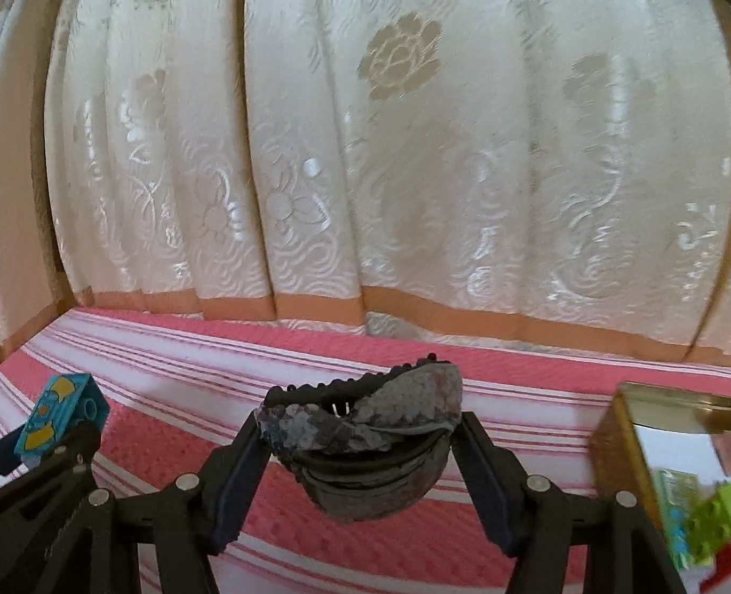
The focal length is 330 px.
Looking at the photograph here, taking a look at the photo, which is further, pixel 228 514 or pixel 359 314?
pixel 359 314

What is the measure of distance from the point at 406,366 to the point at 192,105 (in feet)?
0.946

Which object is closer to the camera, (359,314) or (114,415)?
(114,415)

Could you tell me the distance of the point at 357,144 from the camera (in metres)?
0.283

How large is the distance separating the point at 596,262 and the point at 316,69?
297mm

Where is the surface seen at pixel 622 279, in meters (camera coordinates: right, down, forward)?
(0.255, -0.025, 0.253)

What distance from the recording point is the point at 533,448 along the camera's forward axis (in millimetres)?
189

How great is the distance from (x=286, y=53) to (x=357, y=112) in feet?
0.295

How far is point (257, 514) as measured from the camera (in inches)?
5.69

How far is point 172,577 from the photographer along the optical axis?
0.035 metres

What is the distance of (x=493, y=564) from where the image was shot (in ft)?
0.382

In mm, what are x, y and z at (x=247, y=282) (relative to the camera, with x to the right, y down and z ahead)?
(-119, -16, 317)

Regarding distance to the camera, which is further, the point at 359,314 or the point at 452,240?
the point at 359,314

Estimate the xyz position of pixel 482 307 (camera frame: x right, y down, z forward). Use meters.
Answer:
(0.109, 0.008, 0.293)

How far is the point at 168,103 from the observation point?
0.233 metres

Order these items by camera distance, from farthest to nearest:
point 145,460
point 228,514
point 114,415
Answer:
point 114,415 → point 145,460 → point 228,514

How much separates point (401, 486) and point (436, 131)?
0.250 meters

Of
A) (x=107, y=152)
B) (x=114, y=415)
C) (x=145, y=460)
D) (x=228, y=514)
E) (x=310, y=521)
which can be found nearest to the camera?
(x=228, y=514)

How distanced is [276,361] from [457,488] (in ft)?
0.611

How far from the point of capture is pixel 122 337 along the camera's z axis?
0.305 metres

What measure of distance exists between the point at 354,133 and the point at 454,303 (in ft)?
0.608

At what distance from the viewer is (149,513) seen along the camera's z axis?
2.14 inches

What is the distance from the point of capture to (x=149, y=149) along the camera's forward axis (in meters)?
0.273
